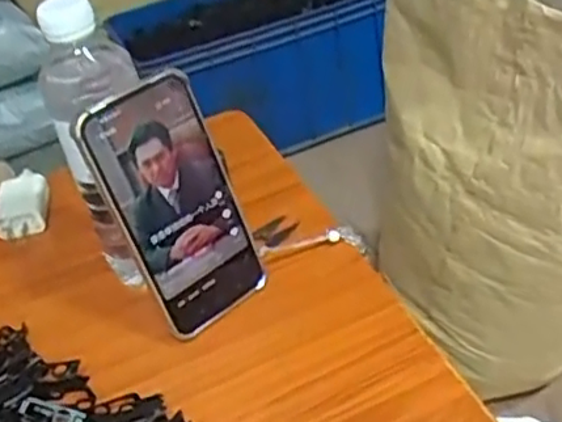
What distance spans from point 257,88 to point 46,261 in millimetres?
1110

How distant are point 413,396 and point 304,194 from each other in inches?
8.25

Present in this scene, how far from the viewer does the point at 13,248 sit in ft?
2.035

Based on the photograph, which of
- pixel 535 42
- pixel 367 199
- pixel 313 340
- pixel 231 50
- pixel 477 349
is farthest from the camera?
pixel 367 199

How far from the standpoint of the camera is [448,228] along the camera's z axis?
904mm

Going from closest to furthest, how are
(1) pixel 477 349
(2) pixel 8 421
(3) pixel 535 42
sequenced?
(2) pixel 8 421
(3) pixel 535 42
(1) pixel 477 349

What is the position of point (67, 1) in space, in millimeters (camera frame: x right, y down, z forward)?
(-129, -126, 456)

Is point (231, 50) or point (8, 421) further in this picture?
point (231, 50)

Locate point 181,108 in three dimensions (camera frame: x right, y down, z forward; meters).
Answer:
(-0.063, -0.065, 0.476)

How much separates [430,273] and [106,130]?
1.971ft

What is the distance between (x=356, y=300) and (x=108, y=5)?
5.866 ft

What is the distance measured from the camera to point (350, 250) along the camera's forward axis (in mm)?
545

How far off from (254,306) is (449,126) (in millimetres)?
449

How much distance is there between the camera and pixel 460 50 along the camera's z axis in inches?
32.38

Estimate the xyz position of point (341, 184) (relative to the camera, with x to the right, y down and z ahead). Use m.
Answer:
(0.138, -0.061, 1.715)

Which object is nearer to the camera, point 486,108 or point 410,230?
point 486,108

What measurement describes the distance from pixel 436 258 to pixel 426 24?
29.0cm

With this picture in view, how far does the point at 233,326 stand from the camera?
512mm

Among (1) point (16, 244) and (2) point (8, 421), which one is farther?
(1) point (16, 244)

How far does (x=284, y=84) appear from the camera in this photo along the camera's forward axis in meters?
1.660

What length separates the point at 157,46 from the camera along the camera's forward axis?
168.7 cm

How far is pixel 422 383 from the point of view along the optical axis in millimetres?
457

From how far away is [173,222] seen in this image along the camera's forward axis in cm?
48.8
